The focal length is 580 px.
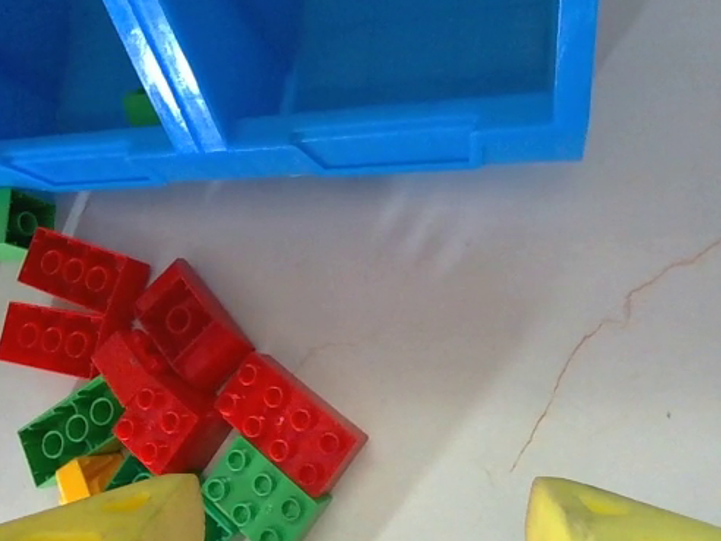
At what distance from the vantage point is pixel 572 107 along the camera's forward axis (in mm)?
197

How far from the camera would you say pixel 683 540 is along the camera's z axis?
0.228 feet

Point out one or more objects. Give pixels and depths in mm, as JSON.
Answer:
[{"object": "table", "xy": [712, 166], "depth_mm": 237}, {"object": "single green brick", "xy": [2, 222], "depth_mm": 302}]

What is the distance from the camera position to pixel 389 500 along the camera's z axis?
0.245 m

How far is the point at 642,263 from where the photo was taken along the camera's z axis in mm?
237

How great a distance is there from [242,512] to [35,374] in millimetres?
155

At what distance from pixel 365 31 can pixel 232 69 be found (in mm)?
86

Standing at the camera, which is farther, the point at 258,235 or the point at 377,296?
the point at 258,235

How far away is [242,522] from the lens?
0.786 ft

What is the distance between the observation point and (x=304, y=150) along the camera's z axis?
0.241m

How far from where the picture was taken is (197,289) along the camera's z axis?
270 mm

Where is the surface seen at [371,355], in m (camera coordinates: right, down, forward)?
(0.005, 0.039, 0.262)

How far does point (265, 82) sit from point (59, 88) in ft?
0.509

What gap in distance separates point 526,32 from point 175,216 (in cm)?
19.8

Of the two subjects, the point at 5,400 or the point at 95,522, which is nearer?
the point at 95,522

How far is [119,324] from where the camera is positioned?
0.289 metres

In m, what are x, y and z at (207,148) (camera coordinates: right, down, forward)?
(-0.064, -0.051, 0.244)
